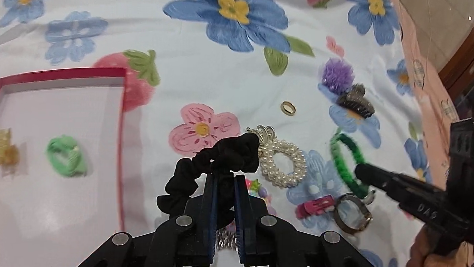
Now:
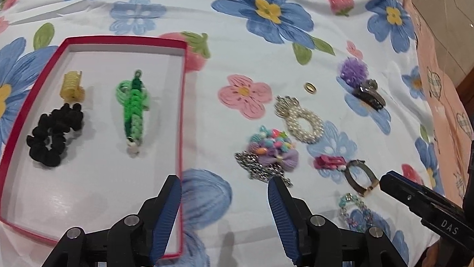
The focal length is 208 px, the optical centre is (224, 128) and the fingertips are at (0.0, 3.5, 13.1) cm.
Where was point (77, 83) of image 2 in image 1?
[7, 145]
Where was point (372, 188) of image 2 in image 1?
[365, 226]
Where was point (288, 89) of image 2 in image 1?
[261, 115]
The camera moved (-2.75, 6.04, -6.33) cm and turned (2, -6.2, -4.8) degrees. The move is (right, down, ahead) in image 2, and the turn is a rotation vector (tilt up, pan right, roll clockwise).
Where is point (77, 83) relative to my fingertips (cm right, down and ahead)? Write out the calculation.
In image 1: (7, 145)
Lens distortion: too large to triangulate
Depth ≈ 20.7 cm
Right of the camera ≈ -18.2 cm
Down from the camera ≈ -5.6 cm
Offset = (right, down, depth) - fingertips = (-18.2, -5.6, 20.7) - (0.0, 3.5, 13.1) = (-18.2, -9.1, 7.6) cm
Is that point where the fingertips would close? no
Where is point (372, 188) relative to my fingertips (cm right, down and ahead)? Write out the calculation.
In image 1: (365, 226)
Lens distortion: too large to triangulate
Depth ≈ 23.6 cm
Right of the camera ≈ 21.4 cm
Down from the camera ≈ 8.8 cm
Offset = (right, down, depth) - fingertips = (21.4, 8.8, 23.6) - (0.0, 3.5, 13.1) = (21.4, 5.3, 10.5) cm
Is that point where the fingertips would close? no
